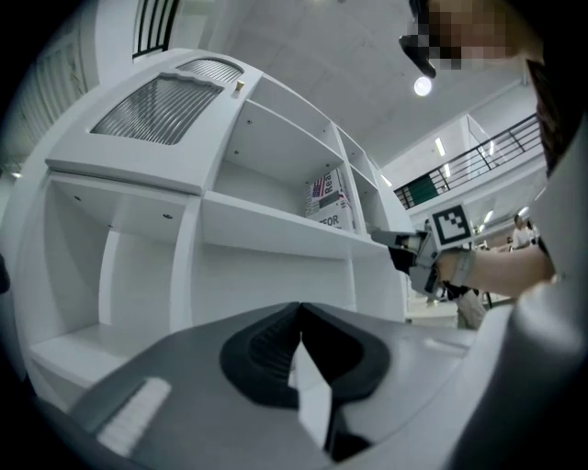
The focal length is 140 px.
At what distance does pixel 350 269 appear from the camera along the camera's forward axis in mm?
705

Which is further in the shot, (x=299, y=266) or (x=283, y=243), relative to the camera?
(x=299, y=266)

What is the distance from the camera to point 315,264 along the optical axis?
574mm

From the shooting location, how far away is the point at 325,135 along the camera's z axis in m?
0.602

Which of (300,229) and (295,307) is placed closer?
(295,307)

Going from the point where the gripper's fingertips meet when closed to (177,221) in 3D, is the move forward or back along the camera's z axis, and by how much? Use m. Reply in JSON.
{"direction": "forward", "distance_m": 0.070}

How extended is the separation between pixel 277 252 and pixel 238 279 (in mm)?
160

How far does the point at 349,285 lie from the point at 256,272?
19.34 inches

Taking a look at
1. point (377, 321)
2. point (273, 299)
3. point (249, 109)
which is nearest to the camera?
point (377, 321)

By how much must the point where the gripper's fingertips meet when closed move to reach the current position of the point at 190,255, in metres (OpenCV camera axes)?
(-0.140, -0.028, 0.036)

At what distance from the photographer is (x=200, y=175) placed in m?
0.151

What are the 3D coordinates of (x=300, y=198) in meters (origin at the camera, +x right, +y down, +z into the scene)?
(0.016, -0.168, 0.621)

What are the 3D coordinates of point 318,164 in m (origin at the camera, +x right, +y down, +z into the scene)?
(0.082, -0.276, 0.503)

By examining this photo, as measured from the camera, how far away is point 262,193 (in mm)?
509

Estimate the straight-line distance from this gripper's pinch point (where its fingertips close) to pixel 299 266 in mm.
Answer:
418

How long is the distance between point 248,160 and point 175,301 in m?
0.498

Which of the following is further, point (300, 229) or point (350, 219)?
point (350, 219)

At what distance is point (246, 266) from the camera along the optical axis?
410 millimetres

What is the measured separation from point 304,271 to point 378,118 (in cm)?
500.4

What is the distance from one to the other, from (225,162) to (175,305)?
50.1 centimetres

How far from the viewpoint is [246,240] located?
33.6 centimetres

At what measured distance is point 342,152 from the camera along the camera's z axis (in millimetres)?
493

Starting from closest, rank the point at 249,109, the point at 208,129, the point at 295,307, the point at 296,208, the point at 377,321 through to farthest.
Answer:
the point at 377,321
the point at 295,307
the point at 208,129
the point at 249,109
the point at 296,208

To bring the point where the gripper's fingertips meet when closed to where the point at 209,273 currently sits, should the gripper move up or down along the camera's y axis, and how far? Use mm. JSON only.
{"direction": "down", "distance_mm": 52}

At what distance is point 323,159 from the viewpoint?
477 millimetres

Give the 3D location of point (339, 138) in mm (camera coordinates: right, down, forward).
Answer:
(194, -449, 548)

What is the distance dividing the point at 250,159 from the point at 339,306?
0.731 metres
